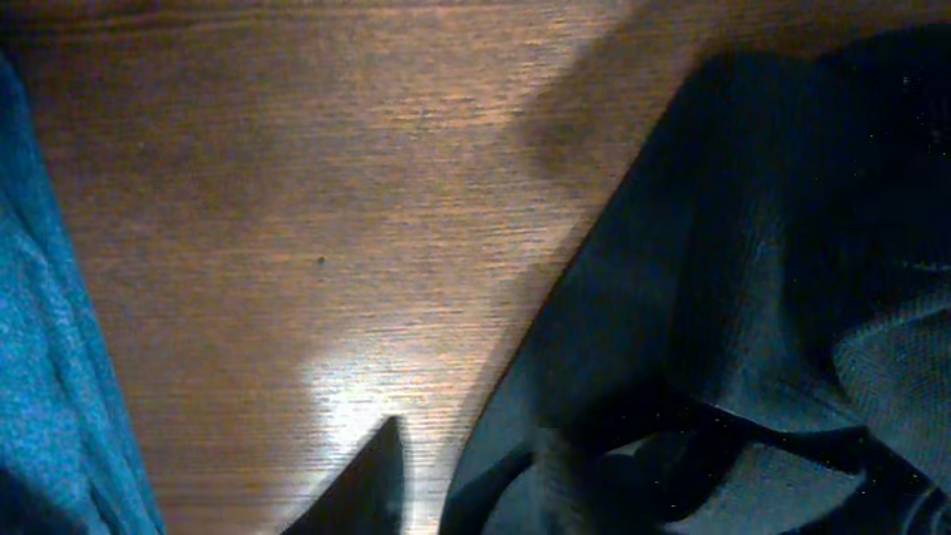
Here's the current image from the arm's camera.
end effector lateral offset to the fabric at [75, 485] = 13.0 centimeters left.
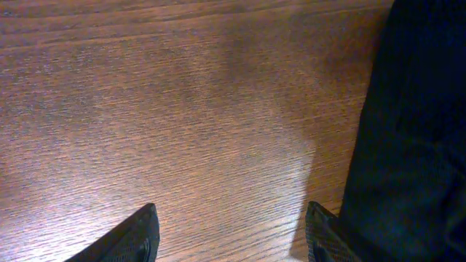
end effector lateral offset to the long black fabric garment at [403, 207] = 12.5 centimeters right.
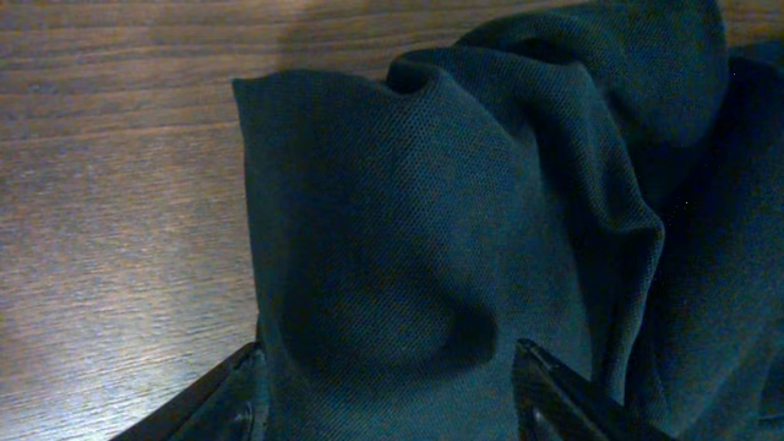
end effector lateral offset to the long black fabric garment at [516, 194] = 4.1 centimeters right.
